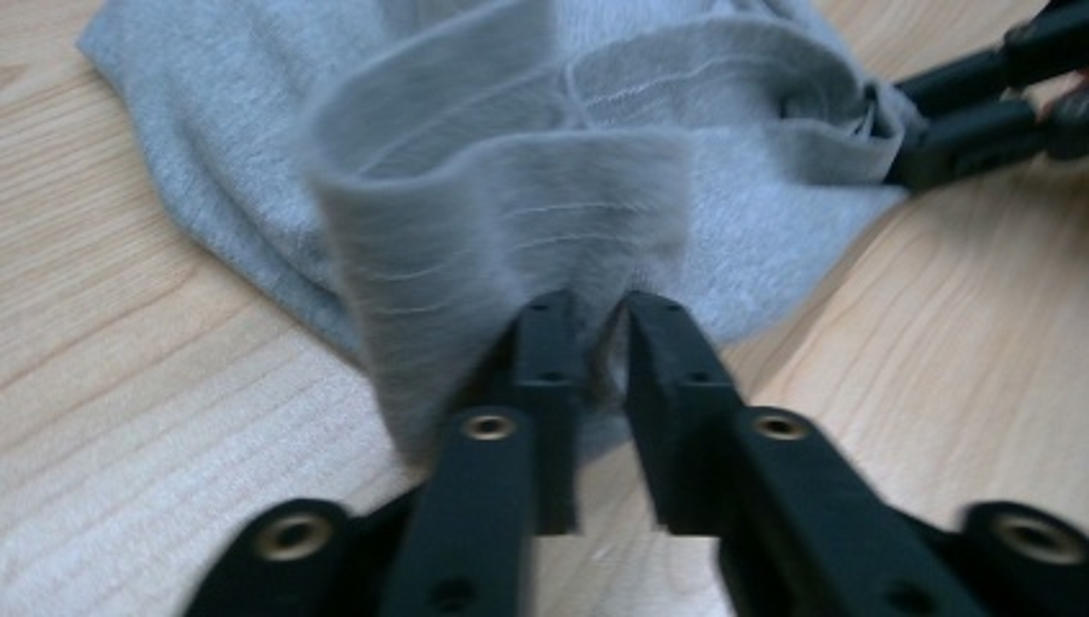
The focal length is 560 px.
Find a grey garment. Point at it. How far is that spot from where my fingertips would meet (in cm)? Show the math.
Where the fingertips would meet: at (592, 346), depth: about 11.4 cm
Grey garment: at (599, 147), depth: about 9.9 cm
Forward = object depth - fingertip depth = 9.9 - 11.4 = -1.5 cm
Right of the fingertips: about 0.0 cm
Down from the fingertips: about -3.6 cm
Straight-line distance = sqrt(forward^2 + right^2 + down^2) = sqrt((-1.5)^2 + 0.0^2 + (-3.6)^2) = 3.9 cm
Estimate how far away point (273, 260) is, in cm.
12.4
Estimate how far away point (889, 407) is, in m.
0.15
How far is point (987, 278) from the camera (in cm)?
18.2
